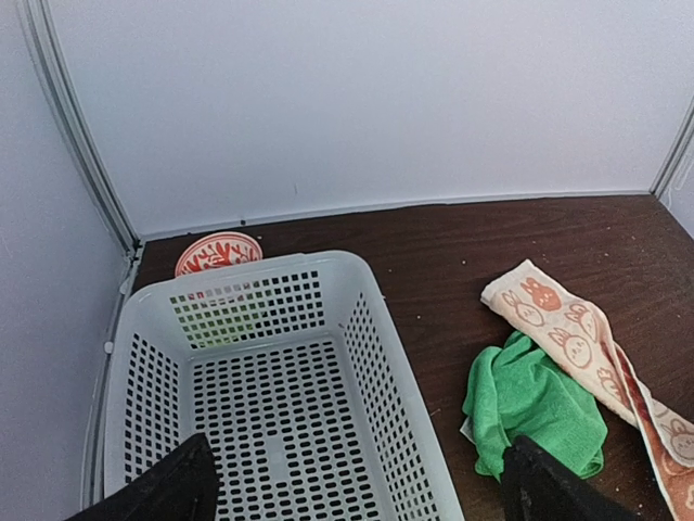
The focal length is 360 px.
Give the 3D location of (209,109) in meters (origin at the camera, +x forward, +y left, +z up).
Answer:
(0.447, 0.204, 0.226)

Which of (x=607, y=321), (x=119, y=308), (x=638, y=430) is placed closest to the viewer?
(x=638, y=430)

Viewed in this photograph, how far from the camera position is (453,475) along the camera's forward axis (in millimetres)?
322

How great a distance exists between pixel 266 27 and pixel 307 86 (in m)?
0.101

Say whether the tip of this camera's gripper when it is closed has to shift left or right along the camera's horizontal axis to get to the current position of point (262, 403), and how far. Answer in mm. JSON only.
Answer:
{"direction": "left", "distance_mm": 102}

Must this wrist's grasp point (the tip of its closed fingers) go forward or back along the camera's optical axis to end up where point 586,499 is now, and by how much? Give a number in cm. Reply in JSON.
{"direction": "back", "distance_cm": 3.8}

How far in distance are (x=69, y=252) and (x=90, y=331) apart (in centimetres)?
11.8

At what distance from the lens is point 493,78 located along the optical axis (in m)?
0.477

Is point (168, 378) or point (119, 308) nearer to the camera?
point (168, 378)

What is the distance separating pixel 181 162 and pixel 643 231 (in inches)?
33.93

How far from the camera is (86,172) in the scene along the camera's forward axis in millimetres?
438

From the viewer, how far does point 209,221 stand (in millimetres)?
587

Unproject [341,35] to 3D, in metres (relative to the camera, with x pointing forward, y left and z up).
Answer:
(0.406, 0.019, 0.306)

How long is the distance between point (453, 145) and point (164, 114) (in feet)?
1.470

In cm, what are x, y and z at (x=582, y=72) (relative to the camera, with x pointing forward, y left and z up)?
(47.2, -38.4, 33.6)

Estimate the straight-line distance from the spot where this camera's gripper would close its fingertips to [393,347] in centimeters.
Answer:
21.3

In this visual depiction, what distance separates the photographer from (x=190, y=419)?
0.352 m

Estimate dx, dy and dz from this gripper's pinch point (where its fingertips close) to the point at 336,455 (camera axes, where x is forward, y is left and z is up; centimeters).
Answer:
(24.6, 2.1, -13.4)

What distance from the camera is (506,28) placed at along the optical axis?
0.417 meters

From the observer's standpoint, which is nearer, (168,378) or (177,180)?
(168,378)

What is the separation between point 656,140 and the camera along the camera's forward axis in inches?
23.36

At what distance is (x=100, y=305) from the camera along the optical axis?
1.535ft

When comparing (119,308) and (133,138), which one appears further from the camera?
(119,308)

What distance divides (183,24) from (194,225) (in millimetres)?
333

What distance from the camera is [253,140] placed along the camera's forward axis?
497mm

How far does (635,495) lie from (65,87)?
0.886 meters

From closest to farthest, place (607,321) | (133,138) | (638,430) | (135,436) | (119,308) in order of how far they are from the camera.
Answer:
(135,436) → (638,430) → (607,321) → (133,138) → (119,308)
